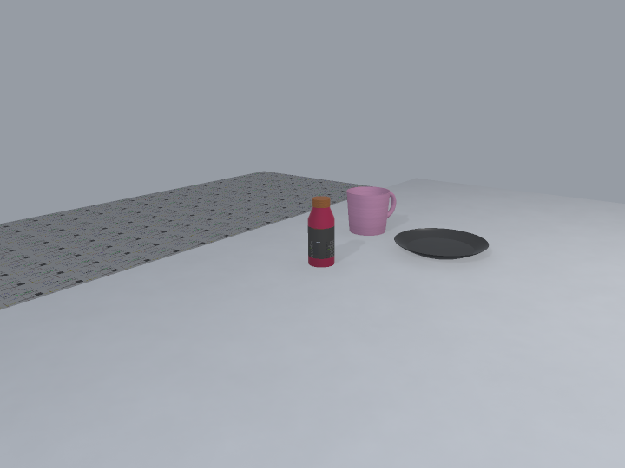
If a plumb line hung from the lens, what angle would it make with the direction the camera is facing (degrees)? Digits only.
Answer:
73
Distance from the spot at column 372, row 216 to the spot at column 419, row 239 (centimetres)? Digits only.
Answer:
10
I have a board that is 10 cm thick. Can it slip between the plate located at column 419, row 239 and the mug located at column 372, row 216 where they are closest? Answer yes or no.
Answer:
no
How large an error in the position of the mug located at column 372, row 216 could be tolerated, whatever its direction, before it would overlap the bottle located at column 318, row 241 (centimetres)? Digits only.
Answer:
15
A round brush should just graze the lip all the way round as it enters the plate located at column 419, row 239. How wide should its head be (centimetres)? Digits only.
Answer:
16
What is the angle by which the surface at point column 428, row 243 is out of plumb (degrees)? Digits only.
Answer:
90
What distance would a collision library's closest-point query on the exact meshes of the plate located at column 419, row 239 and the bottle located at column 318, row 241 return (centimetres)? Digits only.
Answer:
12
